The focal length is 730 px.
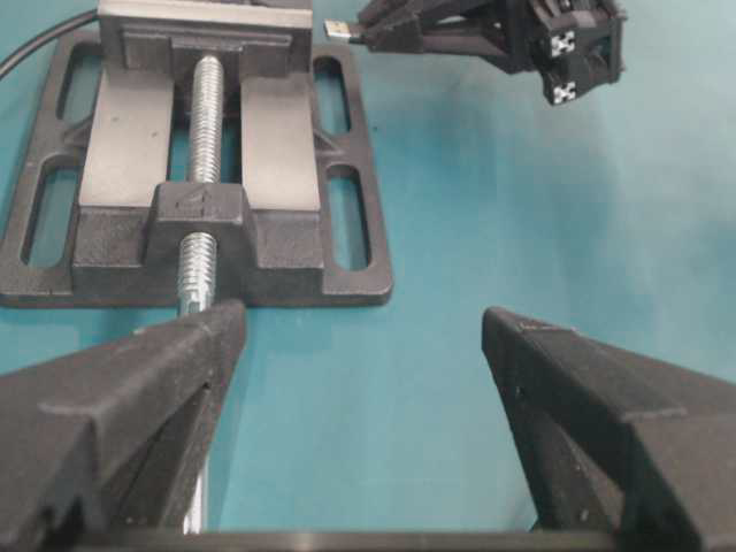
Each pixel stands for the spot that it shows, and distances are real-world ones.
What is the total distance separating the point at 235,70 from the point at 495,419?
205 millimetres

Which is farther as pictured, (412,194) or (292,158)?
(412,194)

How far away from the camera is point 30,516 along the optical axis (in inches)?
3.36

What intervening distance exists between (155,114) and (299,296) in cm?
11.3

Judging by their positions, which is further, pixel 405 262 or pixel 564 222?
pixel 564 222

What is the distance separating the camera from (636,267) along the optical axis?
14.21 inches

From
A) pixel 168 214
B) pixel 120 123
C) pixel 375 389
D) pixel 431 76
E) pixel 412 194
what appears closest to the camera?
pixel 168 214

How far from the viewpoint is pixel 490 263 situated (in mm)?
347

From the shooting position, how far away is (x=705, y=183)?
1.353 ft

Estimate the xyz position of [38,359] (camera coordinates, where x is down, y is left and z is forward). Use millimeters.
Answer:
(34, 121, 279)

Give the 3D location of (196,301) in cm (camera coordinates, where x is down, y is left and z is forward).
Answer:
(1.1, 5.5, 25.4)

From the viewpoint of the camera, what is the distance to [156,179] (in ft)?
1.02

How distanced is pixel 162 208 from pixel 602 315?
0.660ft

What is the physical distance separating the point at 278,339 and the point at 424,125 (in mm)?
167

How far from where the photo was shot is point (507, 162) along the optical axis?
397 millimetres

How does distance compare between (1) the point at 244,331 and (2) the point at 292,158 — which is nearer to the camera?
(1) the point at 244,331

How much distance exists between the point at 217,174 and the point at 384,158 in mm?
112

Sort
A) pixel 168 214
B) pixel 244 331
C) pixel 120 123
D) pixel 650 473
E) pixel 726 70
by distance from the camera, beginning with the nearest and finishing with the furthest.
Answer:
1. pixel 650 473
2. pixel 244 331
3. pixel 168 214
4. pixel 120 123
5. pixel 726 70

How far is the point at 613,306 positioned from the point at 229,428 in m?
0.19

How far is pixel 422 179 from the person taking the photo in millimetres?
378

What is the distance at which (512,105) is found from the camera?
1.416 feet

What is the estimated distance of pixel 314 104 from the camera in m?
0.40

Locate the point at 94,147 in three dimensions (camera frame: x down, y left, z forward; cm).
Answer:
(-5.4, 11.4, 31.9)
